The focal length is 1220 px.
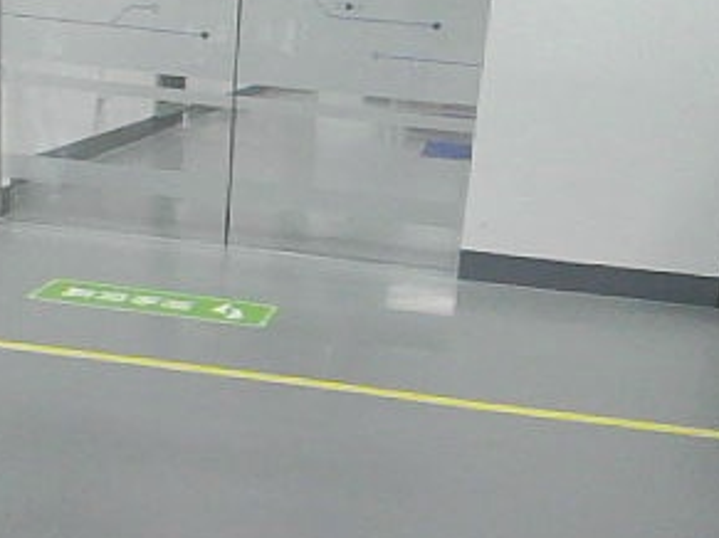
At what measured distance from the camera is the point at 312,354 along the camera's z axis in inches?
133.67

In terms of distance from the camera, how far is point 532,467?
8.957 ft

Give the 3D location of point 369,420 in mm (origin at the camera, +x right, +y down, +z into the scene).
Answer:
(26, 370, 2921)

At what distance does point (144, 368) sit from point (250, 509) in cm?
88.3

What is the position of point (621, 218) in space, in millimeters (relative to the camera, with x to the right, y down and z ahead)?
(945, -178, 4422)

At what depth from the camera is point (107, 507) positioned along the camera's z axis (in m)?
2.339

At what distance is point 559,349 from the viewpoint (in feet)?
11.989

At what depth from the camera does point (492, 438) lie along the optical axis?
113.38 inches

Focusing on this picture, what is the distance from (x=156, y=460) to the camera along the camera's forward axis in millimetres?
2581

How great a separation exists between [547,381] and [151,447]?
47.52 inches

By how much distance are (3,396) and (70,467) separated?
45.2 centimetres

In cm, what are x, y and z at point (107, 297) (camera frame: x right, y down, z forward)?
(-79.1, 9.2, 381.0)

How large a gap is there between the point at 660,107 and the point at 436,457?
6.842 ft

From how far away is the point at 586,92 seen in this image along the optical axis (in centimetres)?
435.4

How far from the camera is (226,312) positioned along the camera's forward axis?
12.344ft

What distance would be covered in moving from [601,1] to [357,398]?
76.46 inches

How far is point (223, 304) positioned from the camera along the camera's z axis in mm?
3823

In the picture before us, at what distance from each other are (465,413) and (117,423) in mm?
865
